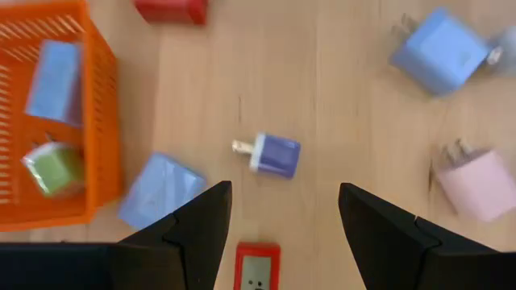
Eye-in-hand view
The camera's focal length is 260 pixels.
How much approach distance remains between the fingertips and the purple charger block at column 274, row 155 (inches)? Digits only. 3.3
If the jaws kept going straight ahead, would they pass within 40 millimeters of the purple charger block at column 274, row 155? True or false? True.
